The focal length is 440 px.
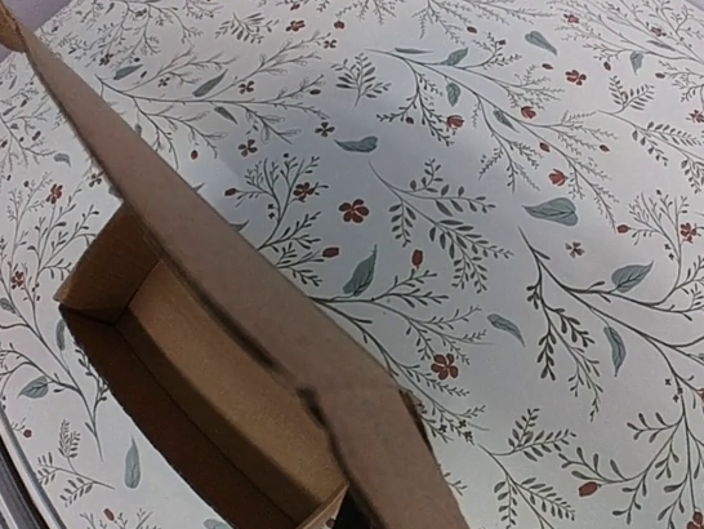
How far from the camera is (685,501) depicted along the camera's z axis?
0.547 feet

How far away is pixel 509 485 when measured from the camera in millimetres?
190

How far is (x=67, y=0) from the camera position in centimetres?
47.5

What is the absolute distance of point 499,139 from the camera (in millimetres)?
267

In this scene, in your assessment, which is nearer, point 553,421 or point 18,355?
point 553,421

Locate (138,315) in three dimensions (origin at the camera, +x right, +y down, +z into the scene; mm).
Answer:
(-132, 32, 250)

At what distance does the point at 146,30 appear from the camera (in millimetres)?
380

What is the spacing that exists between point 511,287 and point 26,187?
40.0cm

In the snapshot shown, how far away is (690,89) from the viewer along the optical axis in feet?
0.874

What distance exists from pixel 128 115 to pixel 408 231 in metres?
0.260

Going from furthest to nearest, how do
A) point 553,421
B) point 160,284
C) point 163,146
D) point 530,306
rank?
point 163,146, point 160,284, point 530,306, point 553,421

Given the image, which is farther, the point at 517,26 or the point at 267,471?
the point at 517,26

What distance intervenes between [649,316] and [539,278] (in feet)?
0.234

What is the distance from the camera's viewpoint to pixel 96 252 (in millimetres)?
213

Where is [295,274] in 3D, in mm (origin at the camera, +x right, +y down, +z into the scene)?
(-32, 6, 250)

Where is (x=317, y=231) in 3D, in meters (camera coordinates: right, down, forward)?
(-0.020, -0.019, 0.259)

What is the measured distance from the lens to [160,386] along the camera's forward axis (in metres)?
0.229

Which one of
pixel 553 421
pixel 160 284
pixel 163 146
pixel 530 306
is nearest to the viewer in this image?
pixel 553 421

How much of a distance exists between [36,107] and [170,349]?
1.107 ft

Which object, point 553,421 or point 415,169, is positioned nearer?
point 553,421

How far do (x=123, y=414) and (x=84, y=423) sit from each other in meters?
0.033

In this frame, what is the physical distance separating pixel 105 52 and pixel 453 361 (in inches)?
17.56

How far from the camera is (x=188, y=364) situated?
9.20 inches
